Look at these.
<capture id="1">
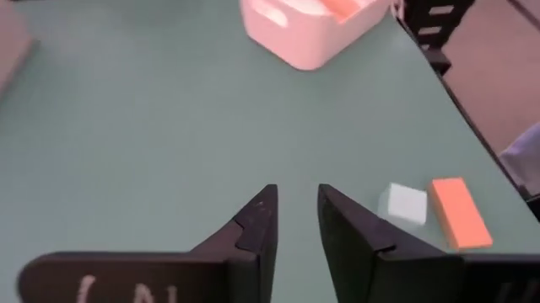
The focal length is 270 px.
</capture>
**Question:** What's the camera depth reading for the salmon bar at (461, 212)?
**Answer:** approximately 9.3 inches

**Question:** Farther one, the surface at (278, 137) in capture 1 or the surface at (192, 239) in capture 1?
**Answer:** the surface at (278, 137) in capture 1

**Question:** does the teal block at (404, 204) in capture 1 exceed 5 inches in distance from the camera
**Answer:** yep

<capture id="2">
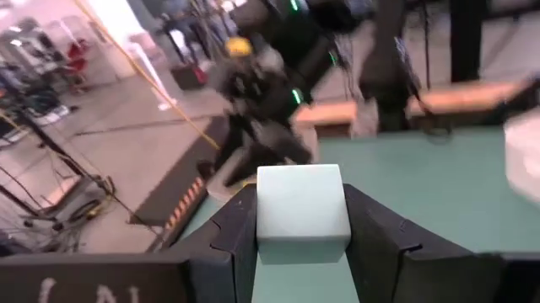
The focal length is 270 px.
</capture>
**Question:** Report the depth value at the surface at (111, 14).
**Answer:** approximately 153.5 inches

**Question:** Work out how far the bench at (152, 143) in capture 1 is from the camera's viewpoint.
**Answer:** approximately 11.1 inches

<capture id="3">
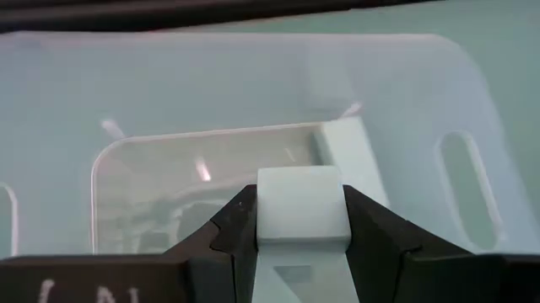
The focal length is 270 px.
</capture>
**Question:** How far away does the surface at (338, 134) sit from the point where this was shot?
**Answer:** approximately 6.8 inches

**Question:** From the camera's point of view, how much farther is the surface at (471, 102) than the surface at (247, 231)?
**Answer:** approximately 6.0 inches

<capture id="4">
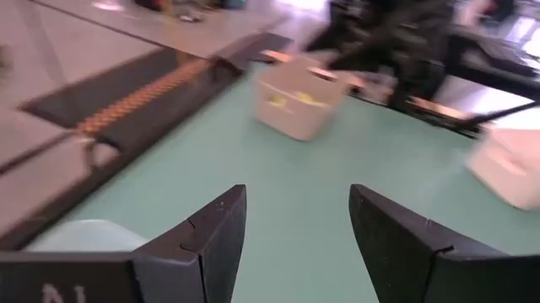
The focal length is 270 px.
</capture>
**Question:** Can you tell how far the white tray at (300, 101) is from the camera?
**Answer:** approximately 17.6 inches

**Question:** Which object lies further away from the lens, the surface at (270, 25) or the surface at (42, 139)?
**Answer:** the surface at (270, 25)

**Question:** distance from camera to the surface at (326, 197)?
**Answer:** approximately 15.8 inches

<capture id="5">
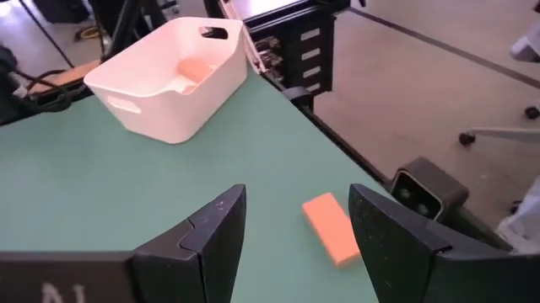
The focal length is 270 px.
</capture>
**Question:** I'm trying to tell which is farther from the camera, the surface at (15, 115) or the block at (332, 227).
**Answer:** the surface at (15, 115)

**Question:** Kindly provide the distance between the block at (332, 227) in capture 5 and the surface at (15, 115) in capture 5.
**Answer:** approximately 20.0 inches

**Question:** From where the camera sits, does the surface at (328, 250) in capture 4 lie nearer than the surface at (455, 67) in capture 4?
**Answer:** yep

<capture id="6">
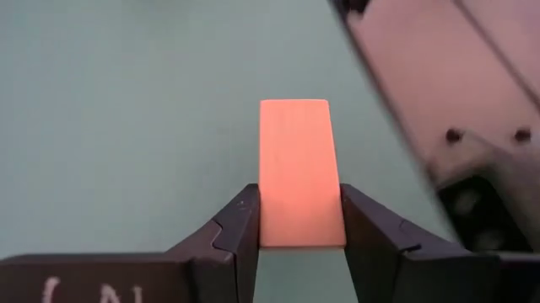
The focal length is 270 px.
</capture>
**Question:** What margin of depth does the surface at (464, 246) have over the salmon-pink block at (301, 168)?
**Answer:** approximately 1.6 inches

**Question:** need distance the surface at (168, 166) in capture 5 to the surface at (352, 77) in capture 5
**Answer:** approximately 74.8 inches

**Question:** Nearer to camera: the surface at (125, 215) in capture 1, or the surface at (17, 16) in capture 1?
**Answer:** the surface at (125, 215) in capture 1

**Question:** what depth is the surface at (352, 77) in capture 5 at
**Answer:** approximately 78.4 inches

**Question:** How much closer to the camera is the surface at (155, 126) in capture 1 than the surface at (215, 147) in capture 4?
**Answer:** 6.0 inches

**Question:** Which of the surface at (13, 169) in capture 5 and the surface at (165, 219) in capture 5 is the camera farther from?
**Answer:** the surface at (13, 169) in capture 5

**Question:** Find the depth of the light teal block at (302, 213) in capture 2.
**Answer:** approximately 3.6 inches

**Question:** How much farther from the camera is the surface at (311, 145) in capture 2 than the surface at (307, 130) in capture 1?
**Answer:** 8.0 inches

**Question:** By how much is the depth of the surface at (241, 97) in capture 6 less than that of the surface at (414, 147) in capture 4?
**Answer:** 15.3 inches

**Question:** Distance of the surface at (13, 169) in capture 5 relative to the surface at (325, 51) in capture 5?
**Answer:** approximately 24.4 inches

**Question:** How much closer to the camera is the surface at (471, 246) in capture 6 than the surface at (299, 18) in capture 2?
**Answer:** 4.7 inches

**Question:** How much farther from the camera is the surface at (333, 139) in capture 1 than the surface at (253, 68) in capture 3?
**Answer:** 3.9 inches

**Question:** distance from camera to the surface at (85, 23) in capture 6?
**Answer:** approximately 6.7 inches

